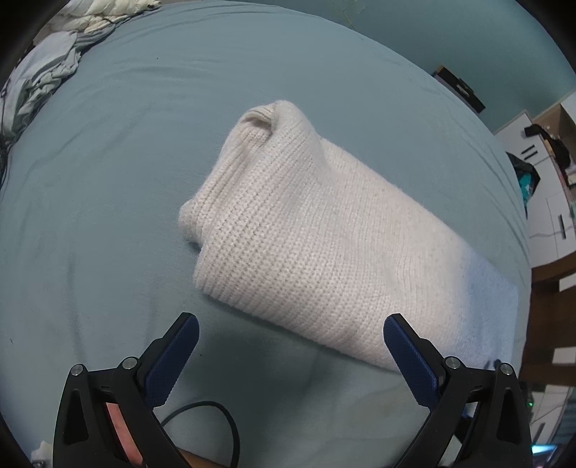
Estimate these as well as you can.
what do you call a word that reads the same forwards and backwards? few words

a palindrome

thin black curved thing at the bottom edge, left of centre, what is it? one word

cable

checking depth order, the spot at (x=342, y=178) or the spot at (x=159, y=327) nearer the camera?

spot at (x=159, y=327)

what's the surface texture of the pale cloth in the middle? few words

soft and fuzzy

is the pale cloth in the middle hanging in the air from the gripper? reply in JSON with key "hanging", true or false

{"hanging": false}

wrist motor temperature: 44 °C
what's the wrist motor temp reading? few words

44 °C

